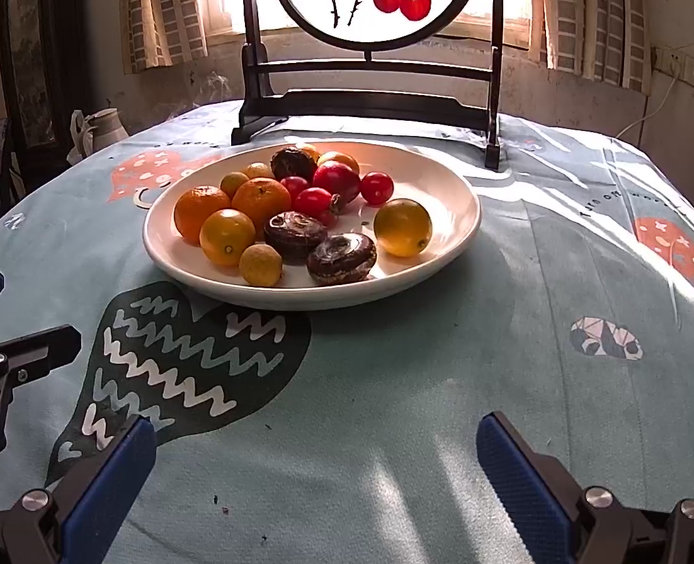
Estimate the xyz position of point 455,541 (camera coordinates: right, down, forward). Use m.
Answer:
(0.043, 0.097, 0.119)

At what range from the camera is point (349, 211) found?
317 mm

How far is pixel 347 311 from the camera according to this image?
0.227 meters

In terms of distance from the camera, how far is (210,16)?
1.054 meters

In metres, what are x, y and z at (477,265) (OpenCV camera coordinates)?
(0.091, -0.012, 0.261)

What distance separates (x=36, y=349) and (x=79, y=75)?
1.692 meters

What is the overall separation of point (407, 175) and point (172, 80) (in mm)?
1272

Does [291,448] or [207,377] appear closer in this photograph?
[291,448]

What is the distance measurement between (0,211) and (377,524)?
2.150 meters

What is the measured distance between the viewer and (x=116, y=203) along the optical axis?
0.367 m

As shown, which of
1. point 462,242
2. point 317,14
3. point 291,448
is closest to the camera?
point 291,448

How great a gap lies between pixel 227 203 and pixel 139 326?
0.111 m

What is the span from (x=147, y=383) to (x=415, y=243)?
18.2 centimetres

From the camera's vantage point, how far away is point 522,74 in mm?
901

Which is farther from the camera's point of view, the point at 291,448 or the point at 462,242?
the point at 462,242

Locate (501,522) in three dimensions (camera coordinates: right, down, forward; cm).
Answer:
(6.3, 9.3, 12.3)

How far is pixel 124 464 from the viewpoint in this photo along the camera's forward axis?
0.249ft

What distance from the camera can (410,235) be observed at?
242mm

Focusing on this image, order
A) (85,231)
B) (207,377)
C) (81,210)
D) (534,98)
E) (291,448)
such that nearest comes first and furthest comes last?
(291,448), (207,377), (85,231), (81,210), (534,98)

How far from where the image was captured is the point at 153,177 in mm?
413

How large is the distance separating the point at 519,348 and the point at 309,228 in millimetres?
152

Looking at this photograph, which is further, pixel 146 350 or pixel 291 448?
pixel 146 350

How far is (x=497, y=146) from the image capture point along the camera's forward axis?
429 mm
